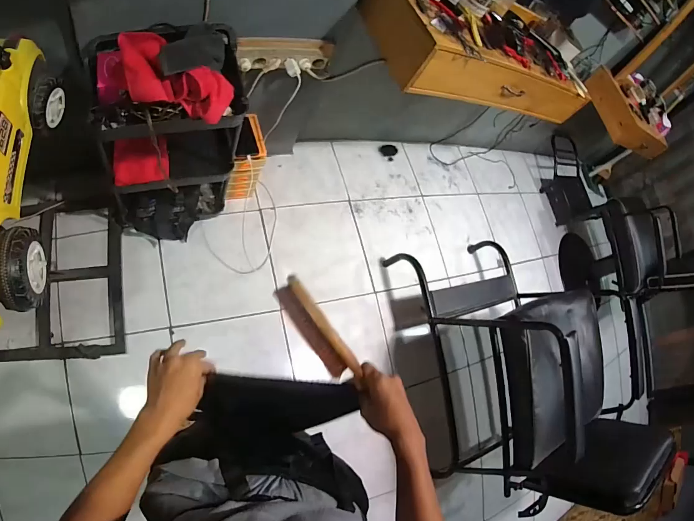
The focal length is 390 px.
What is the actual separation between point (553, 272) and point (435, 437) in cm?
125.9

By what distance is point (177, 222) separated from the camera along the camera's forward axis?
122.9 centimetres

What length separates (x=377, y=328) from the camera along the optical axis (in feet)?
4.855

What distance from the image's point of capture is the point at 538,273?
75.70 inches

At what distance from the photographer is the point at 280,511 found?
307 mm

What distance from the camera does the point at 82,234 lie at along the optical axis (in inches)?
45.25

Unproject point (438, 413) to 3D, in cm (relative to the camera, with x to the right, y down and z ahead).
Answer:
(36.4, 54.3, 131.1)

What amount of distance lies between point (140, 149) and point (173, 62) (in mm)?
477

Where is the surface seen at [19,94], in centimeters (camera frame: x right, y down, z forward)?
(-60.8, -35.3, 49.4)

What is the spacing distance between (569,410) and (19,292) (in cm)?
123.1

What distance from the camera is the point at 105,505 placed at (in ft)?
0.936

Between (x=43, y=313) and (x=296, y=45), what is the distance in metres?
1.199

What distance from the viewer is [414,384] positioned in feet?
4.591

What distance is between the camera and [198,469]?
36.7 cm

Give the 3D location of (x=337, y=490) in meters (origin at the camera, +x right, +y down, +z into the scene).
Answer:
(0.004, 0.290, 0.429)

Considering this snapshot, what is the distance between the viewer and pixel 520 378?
0.996m

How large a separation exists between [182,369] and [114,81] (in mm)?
688

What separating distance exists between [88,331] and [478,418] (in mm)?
1629
